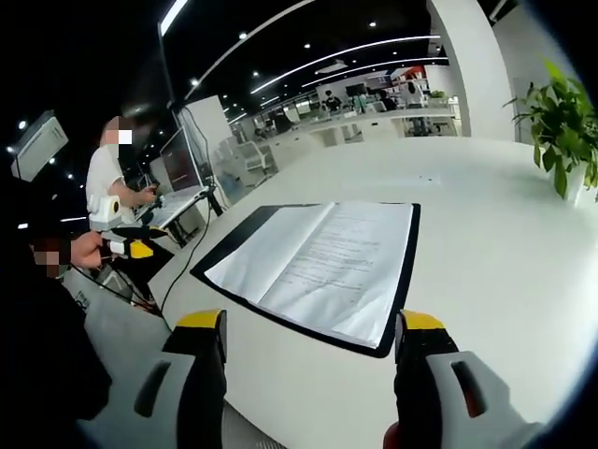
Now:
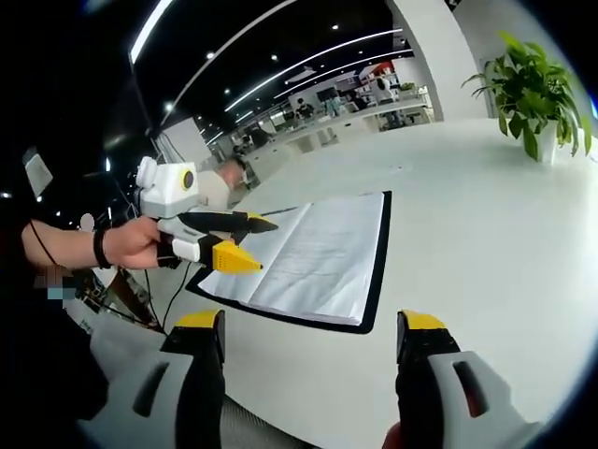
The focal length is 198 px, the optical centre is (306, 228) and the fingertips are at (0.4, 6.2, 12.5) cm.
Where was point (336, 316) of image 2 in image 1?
[355, 337]
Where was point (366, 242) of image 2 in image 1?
[392, 258]
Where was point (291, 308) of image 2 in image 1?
[306, 319]
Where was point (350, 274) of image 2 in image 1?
[373, 291]
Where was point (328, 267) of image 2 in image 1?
[349, 280]
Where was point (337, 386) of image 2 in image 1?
[346, 408]
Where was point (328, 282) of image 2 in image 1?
[349, 296]
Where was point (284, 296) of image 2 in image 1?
[299, 304]
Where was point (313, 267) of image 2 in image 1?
[333, 276]
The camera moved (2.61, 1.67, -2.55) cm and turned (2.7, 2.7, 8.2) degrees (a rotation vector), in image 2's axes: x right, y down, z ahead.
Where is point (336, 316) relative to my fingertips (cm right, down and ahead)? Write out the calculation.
In image 1: (355, 337)
Lens distortion: too large to triangulate
Estimated depth ≈ 21.0 cm
Right of the camera ≈ 3.5 cm
Down from the camera ≈ 10.1 cm
Offset = (right, down, depth) - fingertips = (3.5, 10.1, 21.0) - (0.4, 6.2, 12.5) = (3.1, 3.9, 8.5) cm
Between the fingers? no
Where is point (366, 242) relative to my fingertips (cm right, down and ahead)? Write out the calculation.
In image 1: (392, 258)
Lens distortion: too large to triangulate
Estimated depth ≈ 29.8 cm
Right of the camera ≈ 9.4 cm
Down from the camera ≈ 2.2 cm
Offset = (right, down, depth) - fingertips = (9.4, 2.2, 29.8) - (0.4, 6.2, 12.5) = (9.0, -4.0, 17.3) cm
Between the fingers? no
